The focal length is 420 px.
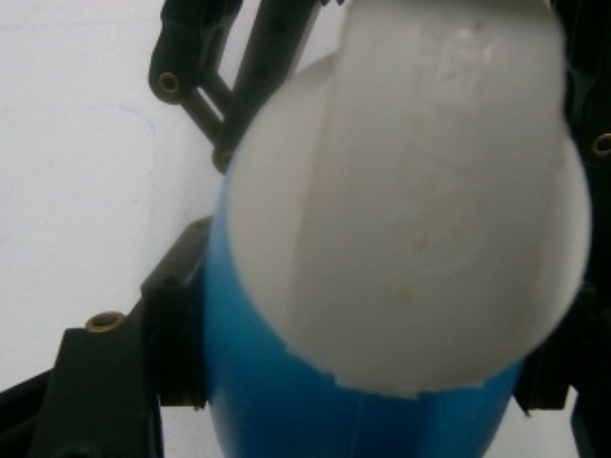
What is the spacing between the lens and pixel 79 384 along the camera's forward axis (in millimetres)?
60

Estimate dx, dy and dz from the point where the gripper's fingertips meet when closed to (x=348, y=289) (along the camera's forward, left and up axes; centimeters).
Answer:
(-5.1, 0.3, -0.2)

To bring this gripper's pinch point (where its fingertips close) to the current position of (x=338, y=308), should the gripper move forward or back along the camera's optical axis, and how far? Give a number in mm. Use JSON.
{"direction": "back", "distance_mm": 50}

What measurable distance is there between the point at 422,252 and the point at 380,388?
2.3cm

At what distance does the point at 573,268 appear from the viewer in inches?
2.62

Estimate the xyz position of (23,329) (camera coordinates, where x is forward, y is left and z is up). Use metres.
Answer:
(0.297, 0.203, -0.072)

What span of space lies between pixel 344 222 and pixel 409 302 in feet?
0.05

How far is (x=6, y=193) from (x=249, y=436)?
32.6 centimetres

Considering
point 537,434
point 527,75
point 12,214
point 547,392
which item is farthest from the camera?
point 12,214

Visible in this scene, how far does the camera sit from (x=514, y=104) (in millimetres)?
60

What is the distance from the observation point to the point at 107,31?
0.33 metres

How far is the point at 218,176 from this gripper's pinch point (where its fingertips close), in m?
0.21

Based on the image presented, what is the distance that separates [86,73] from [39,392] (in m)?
0.32

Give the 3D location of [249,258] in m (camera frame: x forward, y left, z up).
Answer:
(0.070, 0.009, -0.005)

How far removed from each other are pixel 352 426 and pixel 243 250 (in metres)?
0.04

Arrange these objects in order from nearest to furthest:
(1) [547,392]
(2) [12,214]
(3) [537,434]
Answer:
(1) [547,392] < (3) [537,434] < (2) [12,214]

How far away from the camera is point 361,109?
0.06 meters

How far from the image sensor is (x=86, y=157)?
1.028ft

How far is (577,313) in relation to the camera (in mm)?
76

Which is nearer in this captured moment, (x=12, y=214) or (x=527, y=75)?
(x=527, y=75)

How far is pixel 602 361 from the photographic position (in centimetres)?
7.1

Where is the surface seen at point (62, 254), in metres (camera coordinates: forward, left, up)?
(0.304, 0.179, -0.019)

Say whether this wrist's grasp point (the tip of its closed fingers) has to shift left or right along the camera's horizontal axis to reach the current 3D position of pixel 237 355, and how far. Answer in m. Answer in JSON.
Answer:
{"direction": "left", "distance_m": 0.022}

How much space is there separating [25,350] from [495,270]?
1.102ft

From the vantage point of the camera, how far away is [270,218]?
0.07 meters

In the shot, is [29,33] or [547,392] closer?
[547,392]

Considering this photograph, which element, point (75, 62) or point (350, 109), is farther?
point (75, 62)
